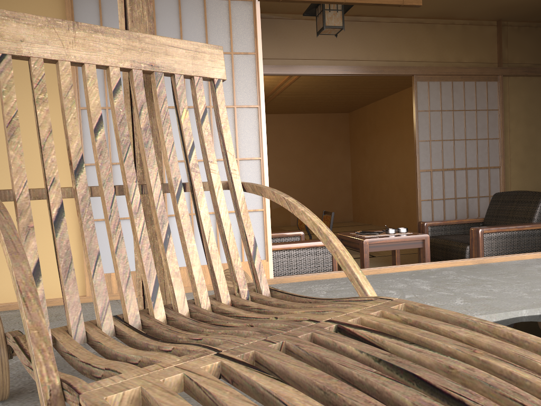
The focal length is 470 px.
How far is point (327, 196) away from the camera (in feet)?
35.1

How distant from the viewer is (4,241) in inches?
29.6

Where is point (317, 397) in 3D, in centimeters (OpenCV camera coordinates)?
(6, 23, 58)

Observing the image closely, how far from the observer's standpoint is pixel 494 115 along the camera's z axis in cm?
564

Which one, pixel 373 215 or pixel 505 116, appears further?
pixel 373 215

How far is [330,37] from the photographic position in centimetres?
444

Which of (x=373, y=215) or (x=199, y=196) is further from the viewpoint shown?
(x=373, y=215)

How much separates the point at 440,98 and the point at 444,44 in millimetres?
557

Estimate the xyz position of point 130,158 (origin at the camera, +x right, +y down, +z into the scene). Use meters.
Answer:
(-0.34, -0.13, 1.12)

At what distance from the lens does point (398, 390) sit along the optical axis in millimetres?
563

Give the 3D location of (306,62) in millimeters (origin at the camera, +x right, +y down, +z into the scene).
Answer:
(335, -1404, 4394)

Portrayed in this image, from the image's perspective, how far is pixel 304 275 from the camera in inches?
105

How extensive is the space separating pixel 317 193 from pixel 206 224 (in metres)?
9.56

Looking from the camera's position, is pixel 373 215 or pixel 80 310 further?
pixel 373 215

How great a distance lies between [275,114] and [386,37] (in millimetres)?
5895

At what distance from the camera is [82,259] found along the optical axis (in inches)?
95.6

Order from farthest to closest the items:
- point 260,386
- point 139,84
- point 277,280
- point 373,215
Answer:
point 373,215
point 277,280
point 139,84
point 260,386

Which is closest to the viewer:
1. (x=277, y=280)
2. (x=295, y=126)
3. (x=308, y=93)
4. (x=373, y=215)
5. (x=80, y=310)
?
(x=80, y=310)

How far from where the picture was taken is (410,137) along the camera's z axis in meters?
8.16

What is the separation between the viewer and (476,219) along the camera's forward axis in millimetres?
4343

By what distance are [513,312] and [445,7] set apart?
3.46 m

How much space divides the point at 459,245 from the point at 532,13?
2.66m

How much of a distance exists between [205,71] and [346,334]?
33.5 inches
